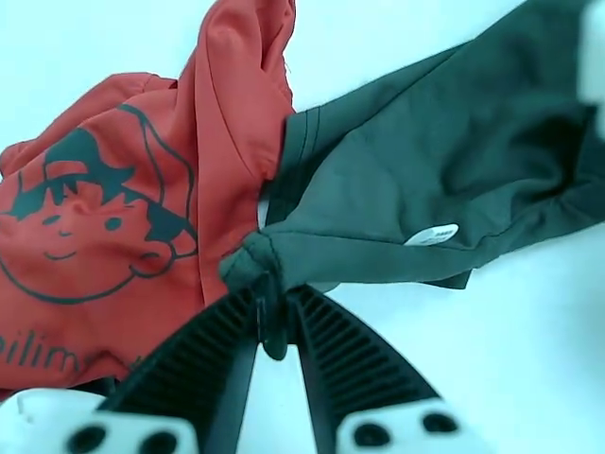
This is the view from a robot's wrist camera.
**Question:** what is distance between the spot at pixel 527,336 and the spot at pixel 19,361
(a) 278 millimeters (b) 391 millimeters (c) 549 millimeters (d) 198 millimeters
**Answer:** a

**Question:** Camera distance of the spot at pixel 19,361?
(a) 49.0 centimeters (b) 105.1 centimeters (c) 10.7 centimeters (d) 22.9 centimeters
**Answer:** d

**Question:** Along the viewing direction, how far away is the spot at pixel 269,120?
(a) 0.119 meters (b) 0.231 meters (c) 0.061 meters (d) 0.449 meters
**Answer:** b

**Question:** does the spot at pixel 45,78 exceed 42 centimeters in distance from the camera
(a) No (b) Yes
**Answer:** a

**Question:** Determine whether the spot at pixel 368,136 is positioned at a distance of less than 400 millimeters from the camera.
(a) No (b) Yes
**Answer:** b

